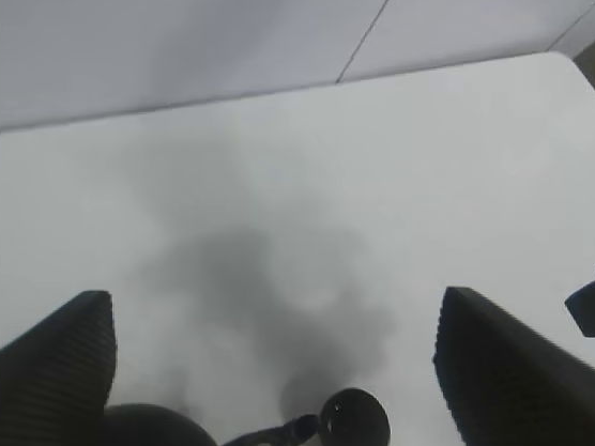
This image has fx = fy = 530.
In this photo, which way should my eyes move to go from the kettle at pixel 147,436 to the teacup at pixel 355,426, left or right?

right

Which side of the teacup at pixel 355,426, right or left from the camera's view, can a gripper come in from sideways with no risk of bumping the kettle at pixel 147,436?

right

